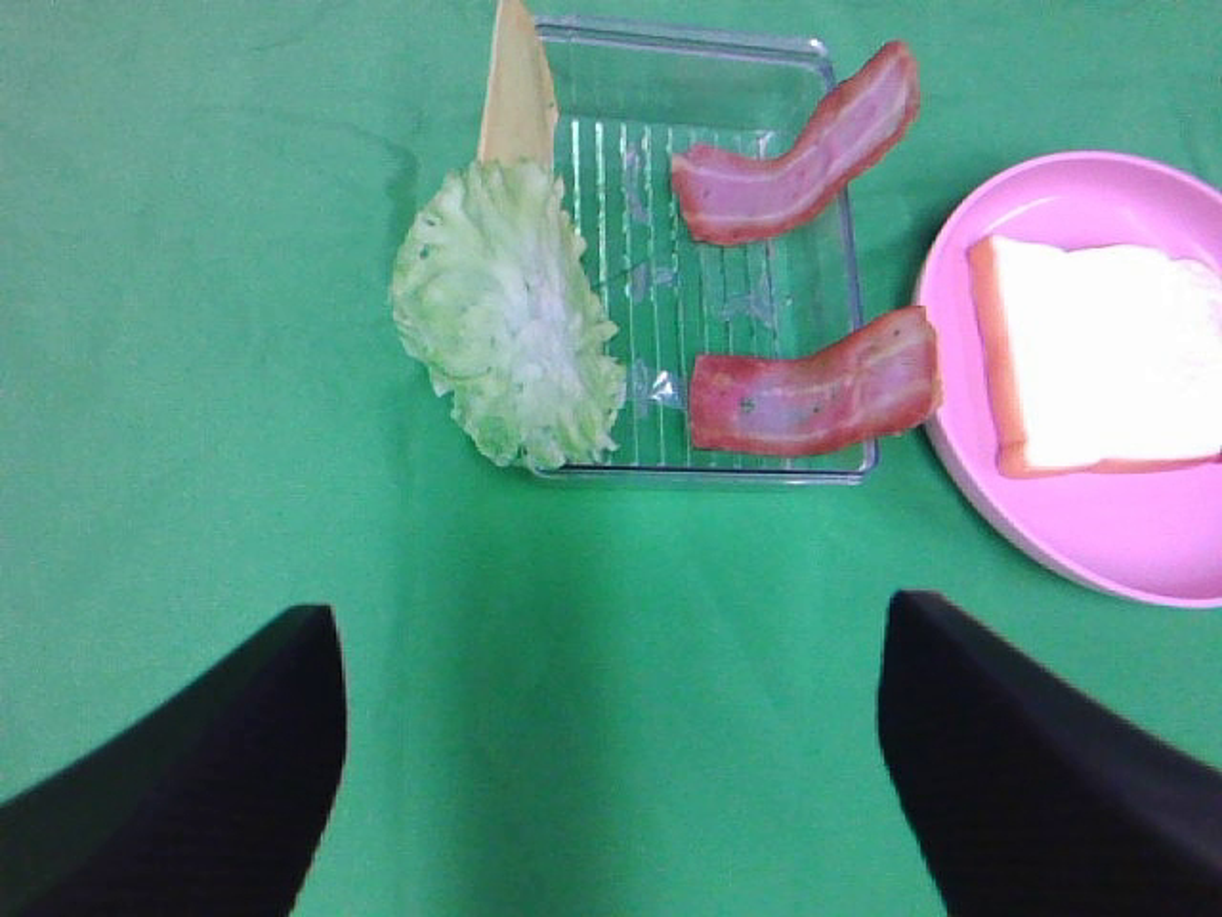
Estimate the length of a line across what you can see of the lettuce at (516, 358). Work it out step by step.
Actual span ≈ 10.6 cm
Opposite edges: (449, 176), (557, 466)
Span in the image = sqrt((557 - 449)^2 + (466 - 176)^2) = 309 px
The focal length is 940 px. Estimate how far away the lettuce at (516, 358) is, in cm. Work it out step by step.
Distance = focal length * actual span / span in the image = 940 * 10.6 / 309 = 32.2 cm
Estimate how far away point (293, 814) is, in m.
0.10
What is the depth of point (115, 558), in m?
0.34
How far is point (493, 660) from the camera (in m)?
0.35
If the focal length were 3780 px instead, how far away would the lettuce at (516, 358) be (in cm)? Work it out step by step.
Distance = focal length * actual span / span in the image = 3780 * 10.6 / 309 = 129.7 cm
